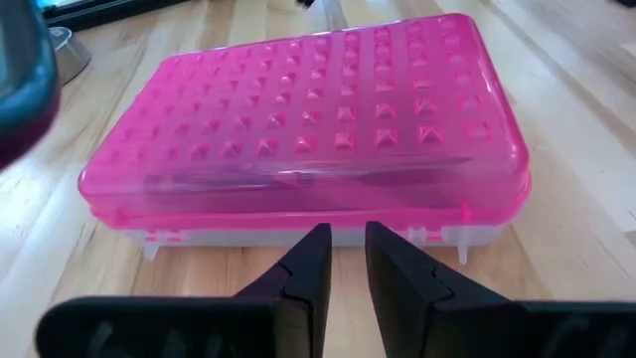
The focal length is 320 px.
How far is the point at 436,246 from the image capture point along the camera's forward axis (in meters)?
0.147

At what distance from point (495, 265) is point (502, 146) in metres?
0.063

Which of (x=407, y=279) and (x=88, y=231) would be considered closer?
(x=407, y=279)

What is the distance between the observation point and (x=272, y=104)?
16.3 cm

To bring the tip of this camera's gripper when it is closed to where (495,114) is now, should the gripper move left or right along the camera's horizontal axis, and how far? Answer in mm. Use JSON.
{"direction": "right", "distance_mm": 62}

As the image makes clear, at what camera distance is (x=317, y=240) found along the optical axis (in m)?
0.089

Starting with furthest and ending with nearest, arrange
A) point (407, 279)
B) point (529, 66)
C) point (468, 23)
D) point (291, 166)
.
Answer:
point (529, 66) > point (468, 23) > point (291, 166) > point (407, 279)

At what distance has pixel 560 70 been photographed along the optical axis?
0.227 m

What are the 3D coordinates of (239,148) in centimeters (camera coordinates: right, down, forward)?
(-3.6, -1.5, 14.5)

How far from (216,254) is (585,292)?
18.3 centimetres

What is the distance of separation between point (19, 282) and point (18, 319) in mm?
29

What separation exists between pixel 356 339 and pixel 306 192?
0.071 m

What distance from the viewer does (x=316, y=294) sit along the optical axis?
0.062m

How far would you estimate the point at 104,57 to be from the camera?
0.421 metres

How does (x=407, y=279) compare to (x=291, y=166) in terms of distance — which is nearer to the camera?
(x=407, y=279)

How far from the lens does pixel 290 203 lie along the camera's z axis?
5.44 inches

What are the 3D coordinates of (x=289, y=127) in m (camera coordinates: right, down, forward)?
(-0.014, -0.025, 0.148)

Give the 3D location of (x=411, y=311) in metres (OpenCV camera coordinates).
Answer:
(0.019, 0.027, 0.066)

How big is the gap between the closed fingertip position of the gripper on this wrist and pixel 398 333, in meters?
0.040

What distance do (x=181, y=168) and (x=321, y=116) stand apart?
68 mm

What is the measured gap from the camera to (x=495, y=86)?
5.67 inches

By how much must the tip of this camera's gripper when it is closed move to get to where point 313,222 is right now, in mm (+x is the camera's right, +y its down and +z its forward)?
(-13, -2, 33)

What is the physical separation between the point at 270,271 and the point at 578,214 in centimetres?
16.6

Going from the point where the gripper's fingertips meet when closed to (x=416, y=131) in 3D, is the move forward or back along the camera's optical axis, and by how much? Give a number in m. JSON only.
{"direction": "forward", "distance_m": 0.023}

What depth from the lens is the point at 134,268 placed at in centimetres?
19.3

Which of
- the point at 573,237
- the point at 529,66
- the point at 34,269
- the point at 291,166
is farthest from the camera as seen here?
the point at 529,66

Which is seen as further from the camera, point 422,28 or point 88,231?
point 88,231
